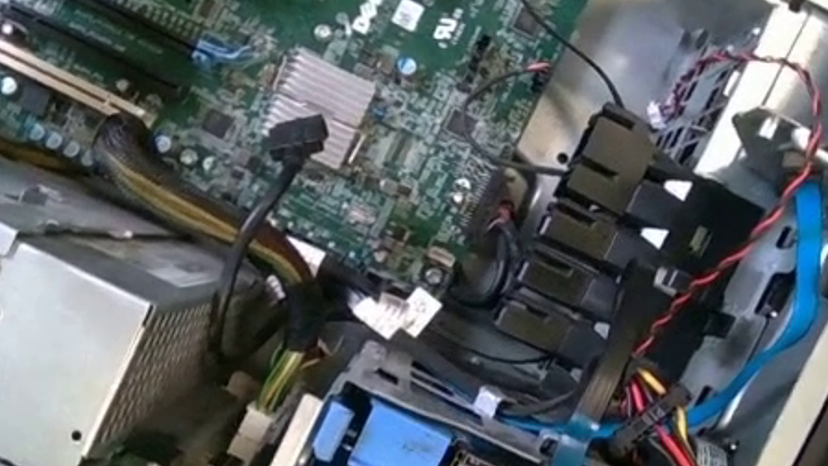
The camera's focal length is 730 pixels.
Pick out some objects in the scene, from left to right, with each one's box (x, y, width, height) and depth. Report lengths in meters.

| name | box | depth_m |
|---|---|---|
| silver heat sink | [264, 50, 111, 120] | 0.345 |
| black power connector | [266, 115, 63, 48] | 0.298 |
| blue flat cable | [688, 181, 136, 248] | 0.231 |

